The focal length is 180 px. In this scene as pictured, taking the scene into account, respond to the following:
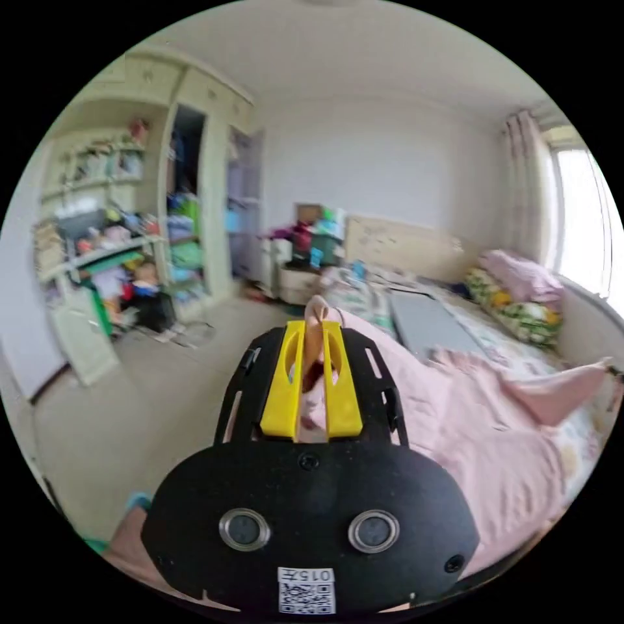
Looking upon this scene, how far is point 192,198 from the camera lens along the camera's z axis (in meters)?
1.707

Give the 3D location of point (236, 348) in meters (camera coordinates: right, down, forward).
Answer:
(-0.729, 0.287, 1.599)

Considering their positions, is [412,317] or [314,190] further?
[314,190]

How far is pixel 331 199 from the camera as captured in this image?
1.976m

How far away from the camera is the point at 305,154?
180.6cm

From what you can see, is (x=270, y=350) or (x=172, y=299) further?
(x=172, y=299)

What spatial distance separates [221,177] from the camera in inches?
74.28

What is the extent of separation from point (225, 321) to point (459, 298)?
2.647 m

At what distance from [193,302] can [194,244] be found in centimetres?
75.4

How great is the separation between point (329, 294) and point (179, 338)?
164.3 centimetres

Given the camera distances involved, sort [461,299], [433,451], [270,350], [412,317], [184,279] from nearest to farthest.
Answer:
[270,350], [433,451], [412,317], [461,299], [184,279]

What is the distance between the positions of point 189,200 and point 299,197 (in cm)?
142.7

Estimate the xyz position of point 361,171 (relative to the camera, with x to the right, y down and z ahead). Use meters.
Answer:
(0.558, -1.745, 1.730)

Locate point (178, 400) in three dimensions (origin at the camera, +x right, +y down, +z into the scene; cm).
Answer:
(-99.7, 60.6, 103.5)

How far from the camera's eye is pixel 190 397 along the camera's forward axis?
3.546 ft

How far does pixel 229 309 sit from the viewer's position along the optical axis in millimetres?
2297

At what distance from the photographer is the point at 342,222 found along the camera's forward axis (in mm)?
2007

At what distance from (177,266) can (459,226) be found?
3419 mm

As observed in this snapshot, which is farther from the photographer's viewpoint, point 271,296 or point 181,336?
point 271,296

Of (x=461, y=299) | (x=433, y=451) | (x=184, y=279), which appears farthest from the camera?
(x=184, y=279)

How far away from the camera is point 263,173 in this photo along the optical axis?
2053 mm

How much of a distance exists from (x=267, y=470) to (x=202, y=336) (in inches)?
81.10

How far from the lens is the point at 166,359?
1.367m
